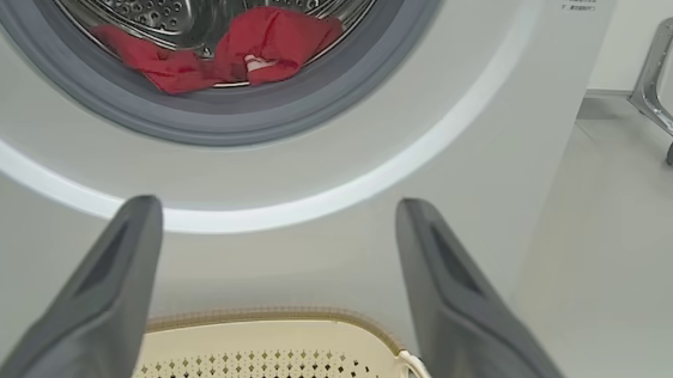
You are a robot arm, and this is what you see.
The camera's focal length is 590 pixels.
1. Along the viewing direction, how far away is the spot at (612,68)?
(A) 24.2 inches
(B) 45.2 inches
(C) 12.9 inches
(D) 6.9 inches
B
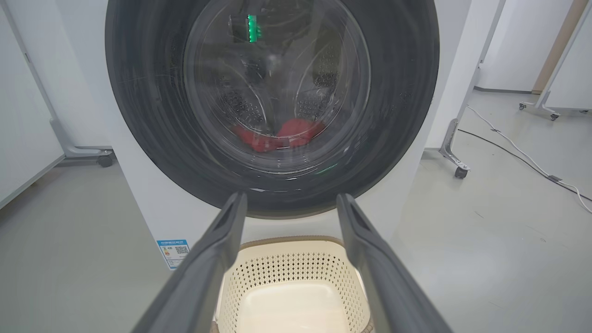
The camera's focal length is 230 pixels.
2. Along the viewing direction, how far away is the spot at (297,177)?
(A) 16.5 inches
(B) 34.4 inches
A
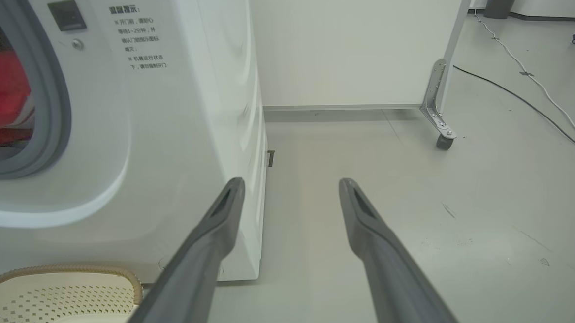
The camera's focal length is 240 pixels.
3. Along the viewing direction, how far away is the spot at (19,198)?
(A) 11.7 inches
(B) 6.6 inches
A
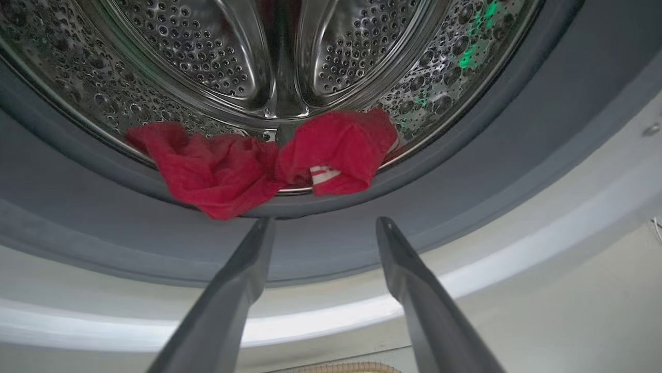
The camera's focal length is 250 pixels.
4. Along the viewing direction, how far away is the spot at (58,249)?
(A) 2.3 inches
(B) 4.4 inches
B
